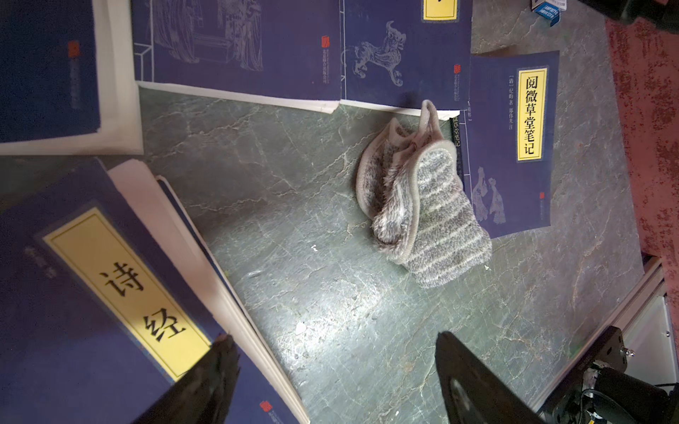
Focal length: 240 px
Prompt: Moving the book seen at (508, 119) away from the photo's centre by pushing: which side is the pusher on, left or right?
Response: left

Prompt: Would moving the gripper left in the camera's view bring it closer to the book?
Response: no

